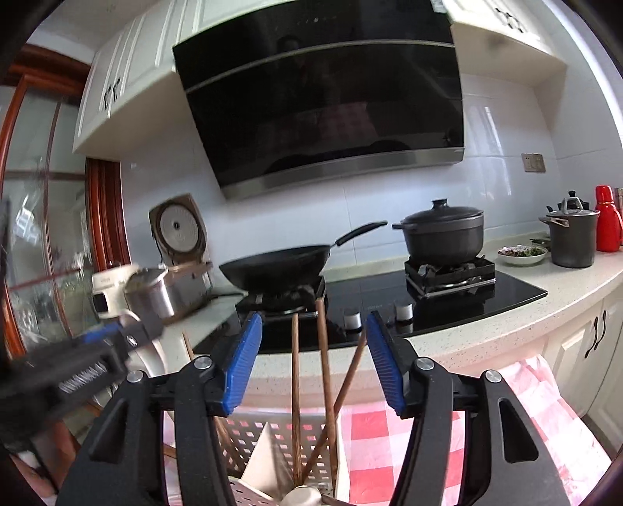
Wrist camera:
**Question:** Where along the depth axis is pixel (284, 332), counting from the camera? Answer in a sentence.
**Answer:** The range from the camera to pixel (284, 332) is 50.2 cm.

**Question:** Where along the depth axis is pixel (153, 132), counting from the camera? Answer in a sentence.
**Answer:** The range from the camera to pixel (153, 132) is 85.9 cm.

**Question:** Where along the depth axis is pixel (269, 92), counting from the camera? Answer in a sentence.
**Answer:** The range from the camera to pixel (269, 92) is 60.0 cm.

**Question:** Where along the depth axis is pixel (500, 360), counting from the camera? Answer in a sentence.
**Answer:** The range from the camera to pixel (500, 360) is 30.4 cm.

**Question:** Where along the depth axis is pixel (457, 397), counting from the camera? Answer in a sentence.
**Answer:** The range from the camera to pixel (457, 397) is 6.7 cm.

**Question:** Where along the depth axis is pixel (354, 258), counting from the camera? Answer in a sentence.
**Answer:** The range from the camera to pixel (354, 258) is 90.8 cm.

